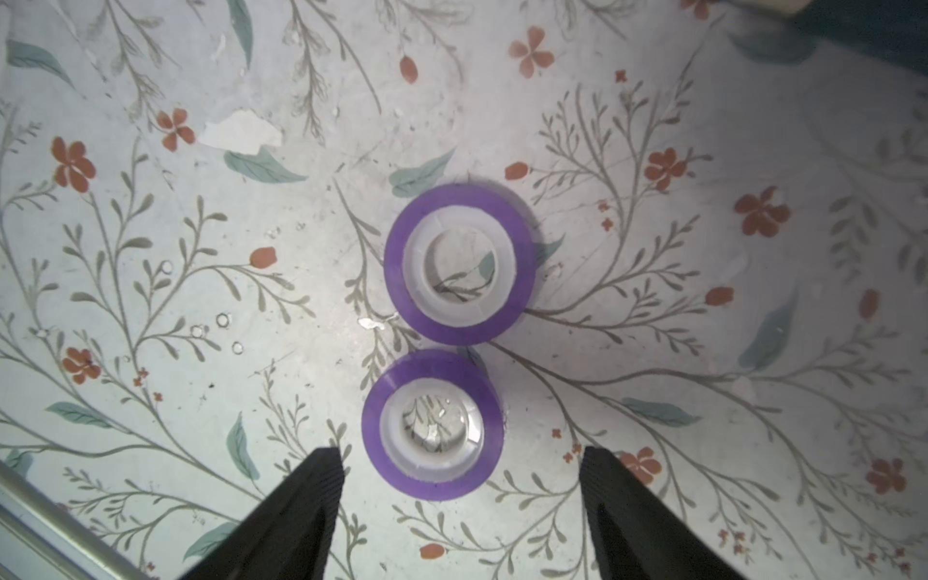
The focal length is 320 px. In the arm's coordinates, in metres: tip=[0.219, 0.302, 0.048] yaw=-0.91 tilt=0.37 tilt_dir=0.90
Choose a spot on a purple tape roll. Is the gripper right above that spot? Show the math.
Purple tape roll: at (430, 363)
Spot straight below the gripper: (469, 415)
Offset right in the picture ≈ -0.015 m
Offset up in the picture ≈ 0.019 m
Picture right, in the arm's axes = (cos(yaw), sin(yaw)) = (cos(-0.91), sin(-0.91)) = (0.614, -0.790)
Picture up, in the arm's axes = (-sin(yaw), cos(yaw)) = (0.790, 0.614)
Move = offset right · picture right + offset up · picture up = -0.015 · (0.614, -0.790) + 0.019 · (0.790, 0.614) = (0.006, 0.024) m
New position = tip + move = (0.219, 0.302) + (0.006, 0.024) = (0.225, 0.326) m
Distance to move = √(0.006² + 0.024²) = 0.025 m
Lined up (within 0.02 m)? 0.025 ≥ 0.02, so no
